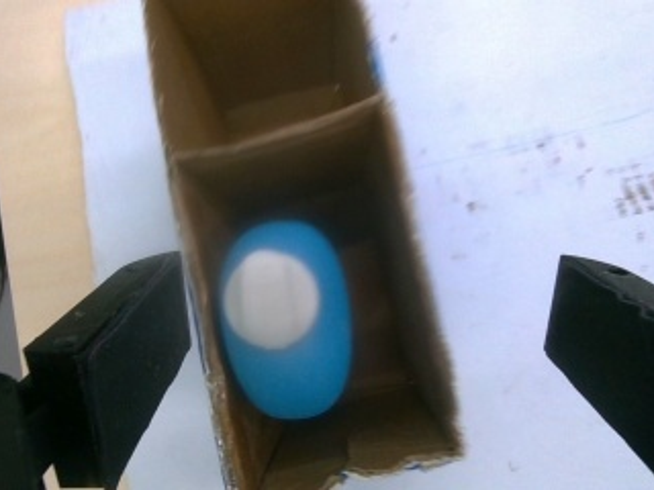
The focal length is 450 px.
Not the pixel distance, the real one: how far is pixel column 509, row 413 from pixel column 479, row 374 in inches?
~1.4 inches
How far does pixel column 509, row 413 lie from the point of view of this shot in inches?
~12.7 inches
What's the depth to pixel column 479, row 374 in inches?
~12.9 inches
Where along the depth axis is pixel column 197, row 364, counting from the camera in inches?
~13.1 inches
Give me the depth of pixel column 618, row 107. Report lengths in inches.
~14.0 inches
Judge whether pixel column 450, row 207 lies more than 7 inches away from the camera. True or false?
true
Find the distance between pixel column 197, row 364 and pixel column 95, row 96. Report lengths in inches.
~9.6 inches
